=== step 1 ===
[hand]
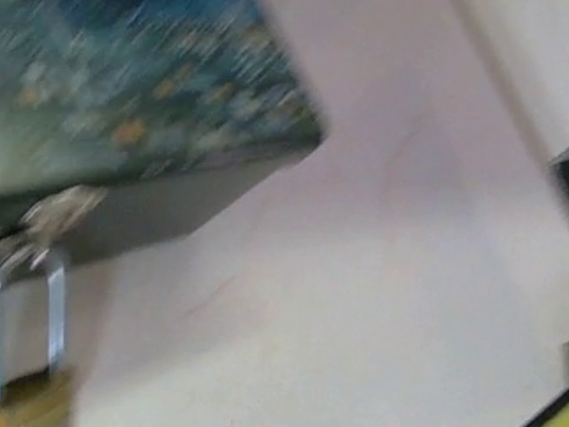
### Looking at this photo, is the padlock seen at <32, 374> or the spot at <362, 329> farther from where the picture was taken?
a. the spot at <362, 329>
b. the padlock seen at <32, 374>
a. the spot at <362, 329>

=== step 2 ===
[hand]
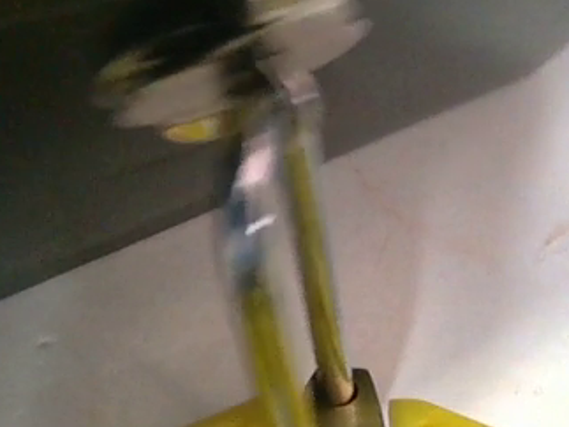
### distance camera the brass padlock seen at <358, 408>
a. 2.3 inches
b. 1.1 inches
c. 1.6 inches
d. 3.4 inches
d. 3.4 inches

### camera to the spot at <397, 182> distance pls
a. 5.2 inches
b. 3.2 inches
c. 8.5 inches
a. 5.2 inches

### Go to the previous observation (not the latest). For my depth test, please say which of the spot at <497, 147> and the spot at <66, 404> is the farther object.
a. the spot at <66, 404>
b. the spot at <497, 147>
b. the spot at <497, 147>

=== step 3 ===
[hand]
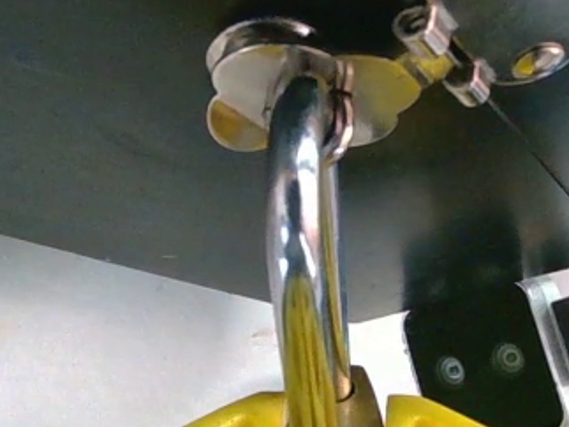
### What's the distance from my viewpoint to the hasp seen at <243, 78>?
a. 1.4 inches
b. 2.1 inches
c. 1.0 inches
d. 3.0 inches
d. 3.0 inches

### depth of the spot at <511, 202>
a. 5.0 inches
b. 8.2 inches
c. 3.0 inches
a. 5.0 inches

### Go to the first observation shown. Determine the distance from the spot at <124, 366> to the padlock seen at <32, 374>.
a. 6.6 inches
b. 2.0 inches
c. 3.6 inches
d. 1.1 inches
b. 2.0 inches

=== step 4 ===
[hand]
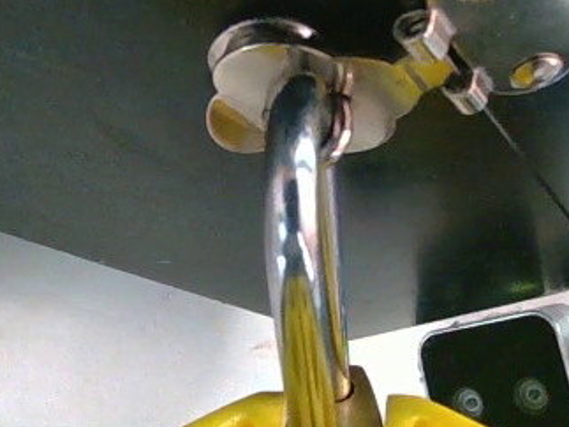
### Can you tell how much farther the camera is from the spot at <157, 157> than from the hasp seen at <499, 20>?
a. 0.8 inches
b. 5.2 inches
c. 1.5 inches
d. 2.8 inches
c. 1.5 inches

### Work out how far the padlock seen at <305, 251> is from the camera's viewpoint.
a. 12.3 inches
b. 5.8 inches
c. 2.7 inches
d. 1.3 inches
c. 2.7 inches

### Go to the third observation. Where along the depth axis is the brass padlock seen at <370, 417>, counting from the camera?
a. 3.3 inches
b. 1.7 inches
a. 3.3 inches

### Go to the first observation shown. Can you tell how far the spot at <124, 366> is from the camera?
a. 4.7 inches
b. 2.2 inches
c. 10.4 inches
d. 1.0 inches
c. 10.4 inches

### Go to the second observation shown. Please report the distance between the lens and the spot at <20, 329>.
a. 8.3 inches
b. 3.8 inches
b. 3.8 inches

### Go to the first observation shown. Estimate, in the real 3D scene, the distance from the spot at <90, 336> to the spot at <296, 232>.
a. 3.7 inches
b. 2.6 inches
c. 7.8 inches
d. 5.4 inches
d. 5.4 inches

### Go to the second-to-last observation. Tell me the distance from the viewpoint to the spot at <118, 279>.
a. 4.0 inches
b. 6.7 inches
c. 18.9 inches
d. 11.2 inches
b. 6.7 inches

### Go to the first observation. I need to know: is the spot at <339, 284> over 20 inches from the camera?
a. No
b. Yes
a. No

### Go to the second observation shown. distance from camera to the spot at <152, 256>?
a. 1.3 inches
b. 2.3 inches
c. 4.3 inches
c. 4.3 inches

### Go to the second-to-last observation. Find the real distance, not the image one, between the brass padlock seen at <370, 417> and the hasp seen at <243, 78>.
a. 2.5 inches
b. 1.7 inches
b. 1.7 inches

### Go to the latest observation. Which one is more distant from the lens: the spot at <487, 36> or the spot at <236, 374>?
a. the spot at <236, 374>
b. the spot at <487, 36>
a. the spot at <236, 374>

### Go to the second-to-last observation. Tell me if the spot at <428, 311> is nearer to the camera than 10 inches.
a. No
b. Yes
b. Yes

